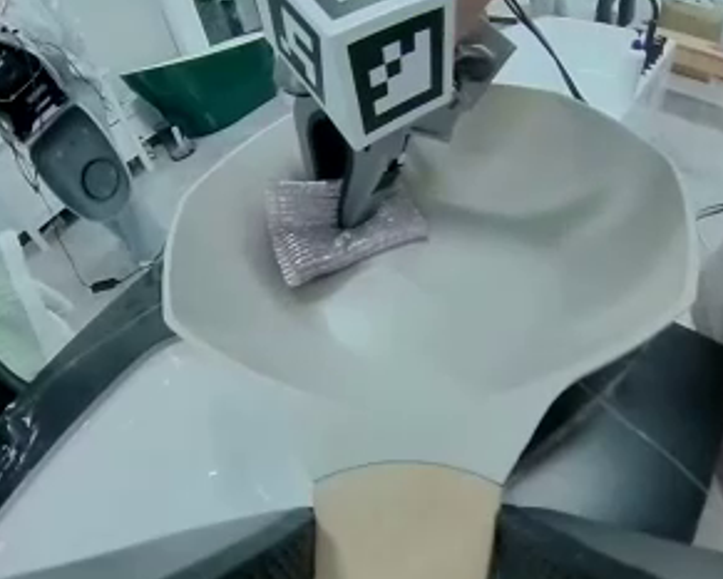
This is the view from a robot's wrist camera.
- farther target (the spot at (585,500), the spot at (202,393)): the spot at (202,393)
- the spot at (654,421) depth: 7 inches
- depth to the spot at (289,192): 11 inches
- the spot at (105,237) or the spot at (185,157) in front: the spot at (105,237)
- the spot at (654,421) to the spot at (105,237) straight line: 102 inches
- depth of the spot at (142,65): 109 inches
